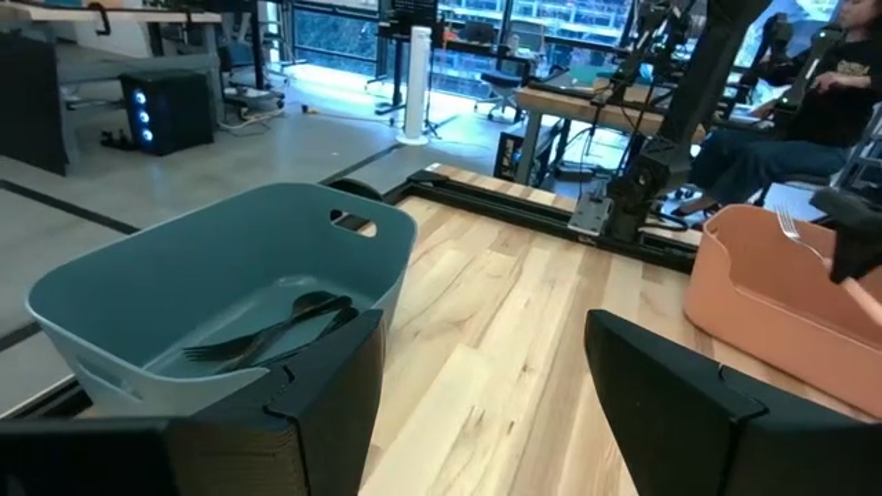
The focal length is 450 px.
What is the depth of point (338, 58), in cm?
503.7
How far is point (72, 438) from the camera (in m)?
0.035
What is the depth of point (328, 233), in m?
0.494
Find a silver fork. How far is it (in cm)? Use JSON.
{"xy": [788, 225], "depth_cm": 56.6}
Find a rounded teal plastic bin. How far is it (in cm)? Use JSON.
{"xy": [200, 280], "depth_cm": 41.7}
